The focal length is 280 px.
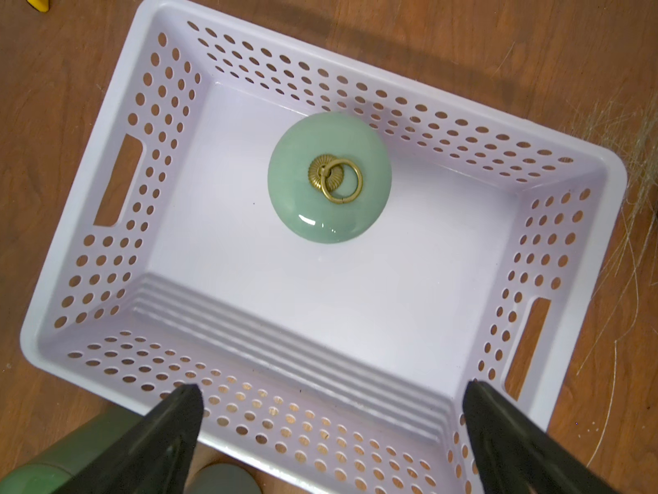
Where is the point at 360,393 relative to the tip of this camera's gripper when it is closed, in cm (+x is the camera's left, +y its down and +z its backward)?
(-2.7, 7.5, -15.8)

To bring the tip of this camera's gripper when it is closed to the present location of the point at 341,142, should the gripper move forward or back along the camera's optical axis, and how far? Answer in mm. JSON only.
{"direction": "forward", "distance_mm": 69}

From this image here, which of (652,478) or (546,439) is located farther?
(652,478)

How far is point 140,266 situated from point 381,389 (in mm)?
245

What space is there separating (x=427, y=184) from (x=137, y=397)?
0.27 metres

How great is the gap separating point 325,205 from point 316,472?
162 millimetres

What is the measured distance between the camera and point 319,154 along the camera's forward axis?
0.541ft

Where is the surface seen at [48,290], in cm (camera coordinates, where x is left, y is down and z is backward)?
(19.0, 2.7, -19.2)

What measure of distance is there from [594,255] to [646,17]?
0.25 meters

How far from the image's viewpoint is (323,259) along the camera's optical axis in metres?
0.26

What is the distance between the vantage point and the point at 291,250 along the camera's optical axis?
10.18 inches

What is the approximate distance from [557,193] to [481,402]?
0.19 meters

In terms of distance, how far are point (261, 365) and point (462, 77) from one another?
31.3 centimetres

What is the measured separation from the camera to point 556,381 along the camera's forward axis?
0.549ft

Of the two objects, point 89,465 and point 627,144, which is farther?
point 627,144

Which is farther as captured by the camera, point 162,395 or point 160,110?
point 160,110

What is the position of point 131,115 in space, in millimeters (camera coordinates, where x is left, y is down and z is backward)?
(149, -93, -210)

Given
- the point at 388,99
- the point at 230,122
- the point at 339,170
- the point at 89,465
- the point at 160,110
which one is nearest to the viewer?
the point at 89,465

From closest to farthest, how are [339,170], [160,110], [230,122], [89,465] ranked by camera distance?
[89,465] → [339,170] → [160,110] → [230,122]

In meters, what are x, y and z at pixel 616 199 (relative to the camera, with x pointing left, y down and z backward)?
(-0.176, -0.027, -0.165)

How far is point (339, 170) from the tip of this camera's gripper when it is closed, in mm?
112

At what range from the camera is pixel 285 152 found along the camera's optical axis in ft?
0.56

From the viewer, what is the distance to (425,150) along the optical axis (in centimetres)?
23.8

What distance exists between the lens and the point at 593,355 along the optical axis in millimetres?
242

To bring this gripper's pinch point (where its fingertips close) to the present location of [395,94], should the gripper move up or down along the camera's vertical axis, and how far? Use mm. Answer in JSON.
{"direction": "up", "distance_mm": 147}

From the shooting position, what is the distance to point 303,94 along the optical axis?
23.3 cm

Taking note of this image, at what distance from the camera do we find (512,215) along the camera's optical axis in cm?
24.4
